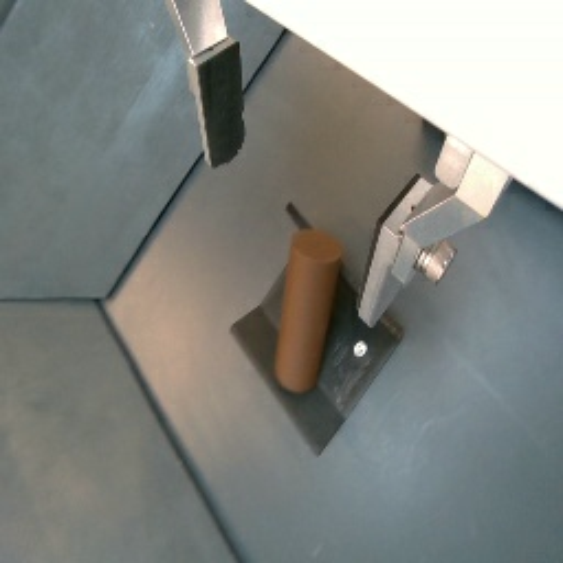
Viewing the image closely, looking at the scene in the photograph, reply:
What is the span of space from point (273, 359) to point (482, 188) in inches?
10.08

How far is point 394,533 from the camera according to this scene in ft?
0.97

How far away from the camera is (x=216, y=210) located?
397 millimetres

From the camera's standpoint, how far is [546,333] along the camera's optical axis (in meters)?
0.28

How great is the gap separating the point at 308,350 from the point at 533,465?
0.626ft

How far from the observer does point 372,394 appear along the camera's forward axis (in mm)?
317

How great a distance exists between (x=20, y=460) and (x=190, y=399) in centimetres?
16.1

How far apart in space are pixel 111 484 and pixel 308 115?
350mm

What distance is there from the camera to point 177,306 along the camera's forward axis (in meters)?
0.40

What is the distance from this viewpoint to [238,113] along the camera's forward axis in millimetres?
157

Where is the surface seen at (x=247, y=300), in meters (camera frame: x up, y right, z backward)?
(-0.015, -0.030, -0.370)

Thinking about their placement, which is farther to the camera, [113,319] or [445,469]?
[113,319]

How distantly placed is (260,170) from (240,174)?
2.4 centimetres

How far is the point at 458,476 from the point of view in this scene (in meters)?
0.29

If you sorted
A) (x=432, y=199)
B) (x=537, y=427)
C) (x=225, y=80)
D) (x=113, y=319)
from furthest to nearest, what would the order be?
(x=113, y=319), (x=537, y=427), (x=225, y=80), (x=432, y=199)

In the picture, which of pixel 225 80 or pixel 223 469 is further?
pixel 223 469

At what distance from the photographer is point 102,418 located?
36.1cm

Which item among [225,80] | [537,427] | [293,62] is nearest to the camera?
[225,80]

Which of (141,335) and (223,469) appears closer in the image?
(223,469)

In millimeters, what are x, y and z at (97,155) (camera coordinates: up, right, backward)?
(106, -199, -382)

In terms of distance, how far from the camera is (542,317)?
282 mm

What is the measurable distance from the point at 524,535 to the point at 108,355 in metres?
0.42

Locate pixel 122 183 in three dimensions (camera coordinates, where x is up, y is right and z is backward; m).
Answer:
(0.085, -0.177, -0.395)
